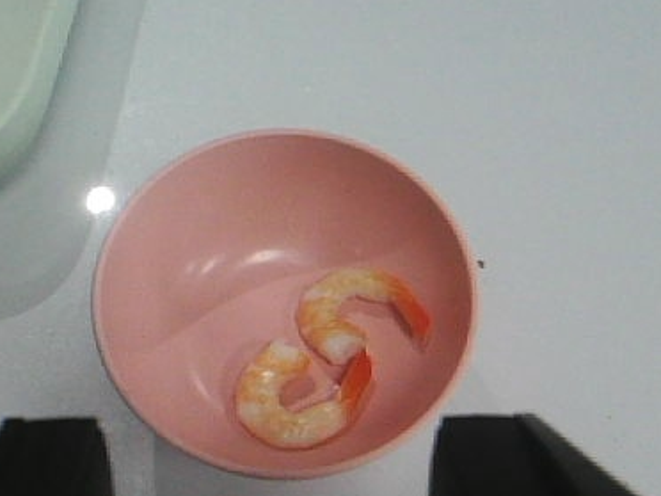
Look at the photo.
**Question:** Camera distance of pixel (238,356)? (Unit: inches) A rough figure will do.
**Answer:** 14in

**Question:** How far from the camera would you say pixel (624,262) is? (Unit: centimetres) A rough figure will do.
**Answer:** 39cm

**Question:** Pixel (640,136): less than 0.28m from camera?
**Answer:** no

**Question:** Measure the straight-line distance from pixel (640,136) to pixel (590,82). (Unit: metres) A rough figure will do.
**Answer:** 0.04m

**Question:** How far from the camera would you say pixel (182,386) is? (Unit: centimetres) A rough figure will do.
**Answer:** 33cm

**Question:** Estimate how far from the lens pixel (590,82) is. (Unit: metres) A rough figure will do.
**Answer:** 0.43m

